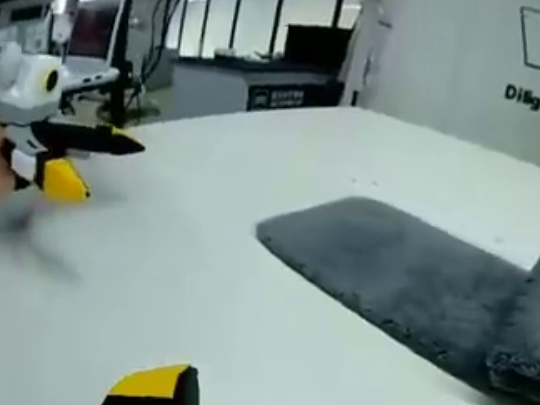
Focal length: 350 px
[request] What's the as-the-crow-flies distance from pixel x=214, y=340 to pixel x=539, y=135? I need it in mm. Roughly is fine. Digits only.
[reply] 2605
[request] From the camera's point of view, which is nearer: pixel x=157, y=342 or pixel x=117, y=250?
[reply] pixel x=157, y=342
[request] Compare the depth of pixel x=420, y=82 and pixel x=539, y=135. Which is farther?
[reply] pixel x=420, y=82
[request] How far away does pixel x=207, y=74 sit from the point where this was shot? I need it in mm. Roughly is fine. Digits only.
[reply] 2555
